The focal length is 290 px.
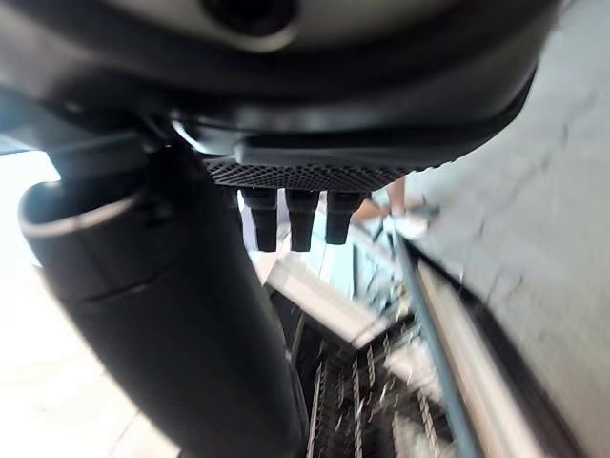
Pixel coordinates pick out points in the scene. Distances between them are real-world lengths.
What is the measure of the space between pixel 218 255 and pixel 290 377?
0.042m

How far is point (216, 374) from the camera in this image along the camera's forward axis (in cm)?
5.8

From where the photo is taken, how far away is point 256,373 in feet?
0.209

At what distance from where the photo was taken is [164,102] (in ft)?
0.147

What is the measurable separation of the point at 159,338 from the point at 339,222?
0.124 m

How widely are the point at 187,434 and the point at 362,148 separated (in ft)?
0.232

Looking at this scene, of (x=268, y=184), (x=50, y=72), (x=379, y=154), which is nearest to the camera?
(x=50, y=72)

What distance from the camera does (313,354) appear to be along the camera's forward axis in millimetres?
538

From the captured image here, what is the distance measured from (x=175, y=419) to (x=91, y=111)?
0.059 m

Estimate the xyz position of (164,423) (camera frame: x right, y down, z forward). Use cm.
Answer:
(-2.9, 3.8, 6.1)

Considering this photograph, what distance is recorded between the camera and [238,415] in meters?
0.064

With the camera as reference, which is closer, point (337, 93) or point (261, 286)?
point (337, 93)

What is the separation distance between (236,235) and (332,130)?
2.8cm

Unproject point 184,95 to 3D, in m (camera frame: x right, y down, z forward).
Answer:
(-0.018, -0.022, 0.044)

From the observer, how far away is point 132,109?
4.4 centimetres

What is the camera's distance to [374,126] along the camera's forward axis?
53 millimetres

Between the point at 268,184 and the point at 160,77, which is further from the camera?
the point at 268,184

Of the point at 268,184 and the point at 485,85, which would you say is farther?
the point at 268,184

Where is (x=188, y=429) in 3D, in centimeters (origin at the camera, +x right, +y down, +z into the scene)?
(-2.5, 4.1, 6.2)

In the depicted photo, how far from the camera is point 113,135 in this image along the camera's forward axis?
0.045m

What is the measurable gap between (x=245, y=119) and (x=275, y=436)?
0.073 meters

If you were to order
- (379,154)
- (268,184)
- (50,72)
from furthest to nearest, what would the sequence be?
1. (268,184)
2. (379,154)
3. (50,72)

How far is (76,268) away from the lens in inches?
1.77
